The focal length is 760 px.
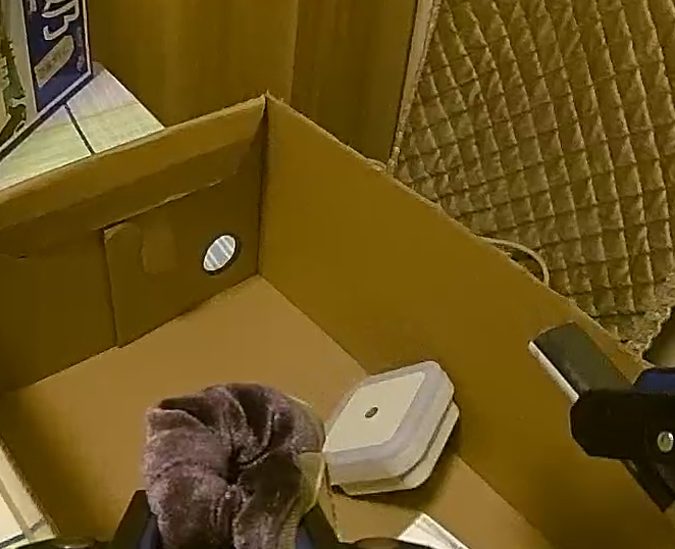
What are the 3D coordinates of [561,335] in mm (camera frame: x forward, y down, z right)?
(236, 18, 72)

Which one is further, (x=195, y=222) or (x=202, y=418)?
(x=195, y=222)

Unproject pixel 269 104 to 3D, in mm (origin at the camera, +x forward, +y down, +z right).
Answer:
(411, -93, -36)

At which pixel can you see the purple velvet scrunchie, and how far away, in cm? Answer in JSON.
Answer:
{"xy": [229, 464], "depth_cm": 14.4}

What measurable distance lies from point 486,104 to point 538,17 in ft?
0.41

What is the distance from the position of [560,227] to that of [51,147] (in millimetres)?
533

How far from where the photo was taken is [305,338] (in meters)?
0.46

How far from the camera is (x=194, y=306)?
0.47 metres

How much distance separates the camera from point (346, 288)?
1.404 ft

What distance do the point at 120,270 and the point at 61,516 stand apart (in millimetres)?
134

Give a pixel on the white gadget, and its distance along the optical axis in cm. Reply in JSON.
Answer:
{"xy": [393, 429], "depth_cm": 34.5}

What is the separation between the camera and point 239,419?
6.08 inches

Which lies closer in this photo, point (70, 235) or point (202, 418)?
point (202, 418)

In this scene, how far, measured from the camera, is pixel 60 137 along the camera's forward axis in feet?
1.95

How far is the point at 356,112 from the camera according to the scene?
1.03m

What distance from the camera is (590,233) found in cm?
78.4

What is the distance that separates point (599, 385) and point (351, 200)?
20.1 cm

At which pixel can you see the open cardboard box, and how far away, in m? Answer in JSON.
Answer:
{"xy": [454, 248], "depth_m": 0.349}

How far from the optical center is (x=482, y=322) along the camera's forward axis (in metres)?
0.35

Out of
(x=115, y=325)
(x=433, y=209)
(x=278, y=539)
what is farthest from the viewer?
(x=115, y=325)
